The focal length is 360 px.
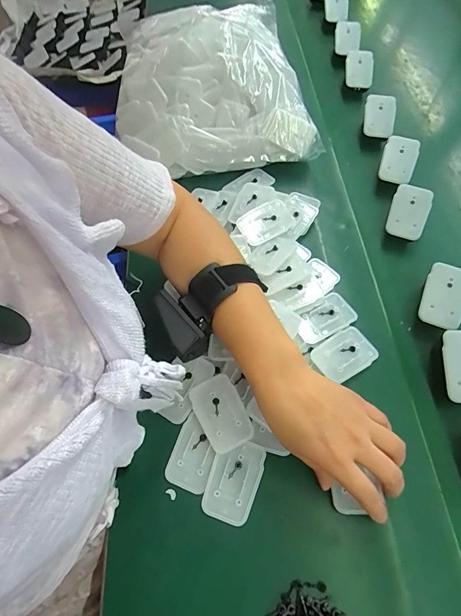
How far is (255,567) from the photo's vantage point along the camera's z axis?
0.305 metres

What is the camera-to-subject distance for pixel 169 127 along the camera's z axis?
48.7 cm

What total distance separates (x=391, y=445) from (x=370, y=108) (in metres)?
0.463

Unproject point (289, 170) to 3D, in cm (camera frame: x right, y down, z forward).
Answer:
(8.2, -19.0, 49.9)

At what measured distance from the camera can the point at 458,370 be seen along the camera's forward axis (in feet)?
1.138

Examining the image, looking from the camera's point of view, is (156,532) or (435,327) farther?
(435,327)

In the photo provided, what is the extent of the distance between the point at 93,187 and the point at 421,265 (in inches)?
14.73

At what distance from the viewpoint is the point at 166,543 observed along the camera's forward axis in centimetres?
31.8

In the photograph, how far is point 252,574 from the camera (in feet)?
0.994

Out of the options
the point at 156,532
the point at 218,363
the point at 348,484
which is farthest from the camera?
the point at 218,363

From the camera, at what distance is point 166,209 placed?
1.043 feet

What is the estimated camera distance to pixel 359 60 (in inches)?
22.18

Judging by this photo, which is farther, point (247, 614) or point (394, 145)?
point (394, 145)

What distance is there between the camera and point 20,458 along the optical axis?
7.52 inches

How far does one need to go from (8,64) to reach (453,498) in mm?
478

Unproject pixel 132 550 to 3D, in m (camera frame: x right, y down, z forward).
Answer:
(-0.085, 0.211, 0.315)

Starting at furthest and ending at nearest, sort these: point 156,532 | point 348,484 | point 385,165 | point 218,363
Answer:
point 385,165
point 218,363
point 156,532
point 348,484

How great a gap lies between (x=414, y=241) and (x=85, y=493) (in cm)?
43.1

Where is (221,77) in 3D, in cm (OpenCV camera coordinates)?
(-1.2, -30.5, 47.9)

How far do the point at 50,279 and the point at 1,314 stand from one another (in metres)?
0.038

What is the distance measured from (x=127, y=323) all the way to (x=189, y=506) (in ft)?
0.641

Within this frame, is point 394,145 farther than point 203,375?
Yes

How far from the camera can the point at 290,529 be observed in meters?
0.314
